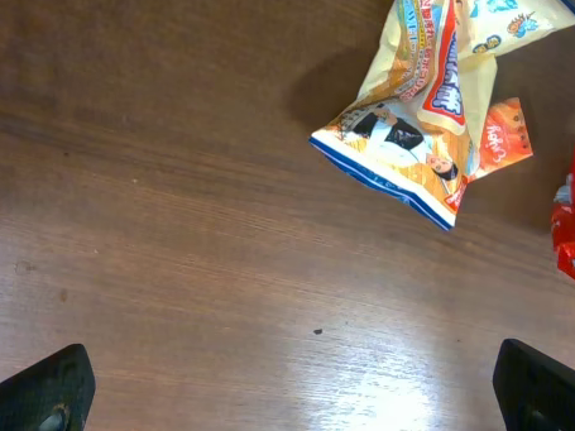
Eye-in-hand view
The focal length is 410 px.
**Question:** Let me know the depth of point (375, 333). [mm] Return JSON.
**Answer:** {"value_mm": 387}

**Question:** Depth estimate for point (348, 377), please. [mm] Return JSON.
**Answer:** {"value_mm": 390}

**Question:** Find the depth of point (412, 330). [mm] Return JSON.
**Answer:** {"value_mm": 394}

**Question:** How much distance separates the camera from point (172, 47) in mm? Return JSON.
**Answer:** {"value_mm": 307}

